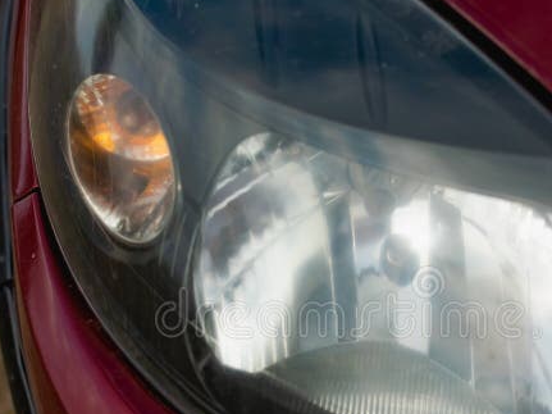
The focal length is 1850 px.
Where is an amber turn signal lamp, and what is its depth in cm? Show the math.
Pixel: (121, 159)
Opposite edges: (95, 74), (147, 242)
Size in pixels = √((147 - 95)² + (242 - 74)²) = 176 px
Physical size ≈ 8.8 cm
Distance = focal length × physical size / size in pixels = 1850 × 8.8 / 176 = 92.5 cm
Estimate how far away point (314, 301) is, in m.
0.87
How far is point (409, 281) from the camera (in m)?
0.86
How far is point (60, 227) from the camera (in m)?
0.98
